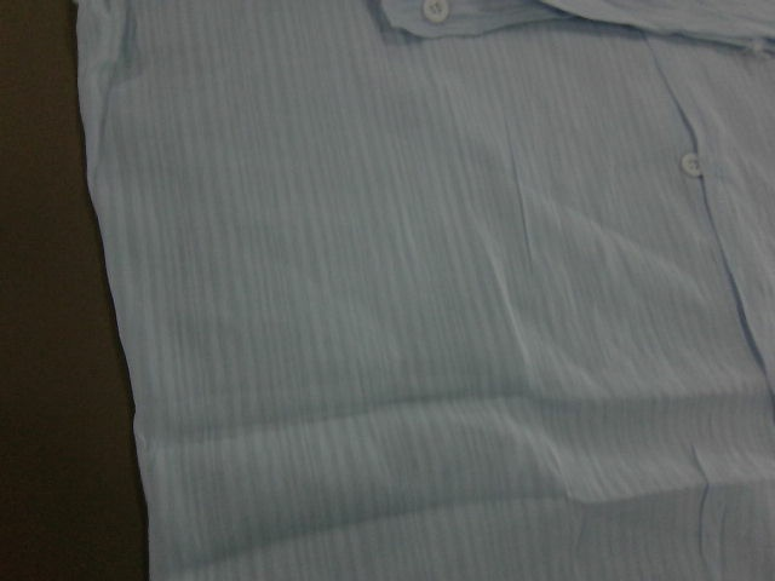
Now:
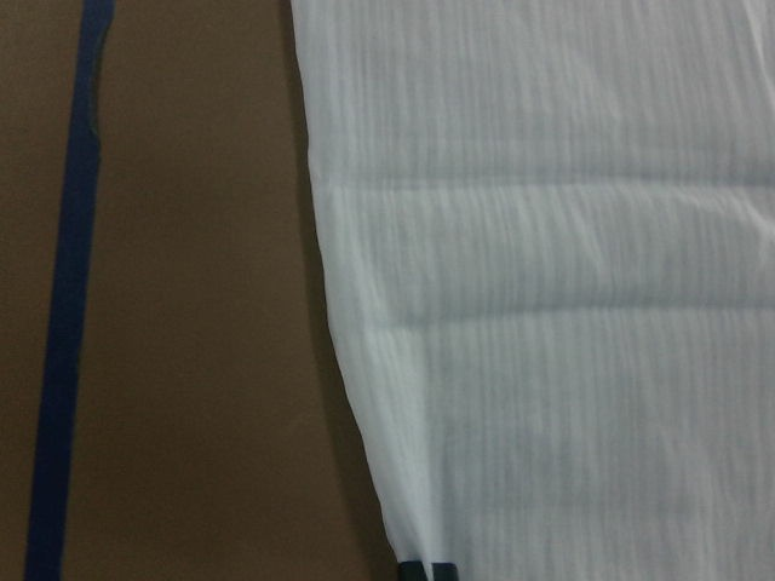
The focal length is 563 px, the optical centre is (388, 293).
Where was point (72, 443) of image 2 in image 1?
out of view
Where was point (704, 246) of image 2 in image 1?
[473, 452]
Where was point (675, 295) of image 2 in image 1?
[454, 498]
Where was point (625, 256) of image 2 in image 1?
[412, 471]
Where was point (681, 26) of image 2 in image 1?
[440, 272]
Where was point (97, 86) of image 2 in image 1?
out of view
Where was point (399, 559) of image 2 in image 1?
out of view
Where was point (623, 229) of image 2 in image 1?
[408, 448]
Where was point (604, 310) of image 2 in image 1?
[399, 520]
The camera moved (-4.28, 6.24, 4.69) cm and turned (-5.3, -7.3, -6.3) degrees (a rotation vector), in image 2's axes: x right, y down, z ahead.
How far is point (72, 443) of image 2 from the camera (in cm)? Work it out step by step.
Match in image 1: out of view, so can't triangulate
Depth by eye ~ 16.2 cm
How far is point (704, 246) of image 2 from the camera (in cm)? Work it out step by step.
Match in image 1: (473, 452)
Lens distortion: small
With the camera's turn undone = (473, 452) rotated by (5.3, 7.3, 6.3) degrees = (530, 413)
Disparity in x = 530 - 704 = -174 px
Pixels from centre = 530 - 388 = 142 px
Depth = (focal length * move right - pixels from centre * move ahead) / disparity = (563 * (-4.28) - 142 * 4.69) / (-174) = (-2409.64 - 665.98) / (-174) = -3075.62 / (-174) = 17.7 cm
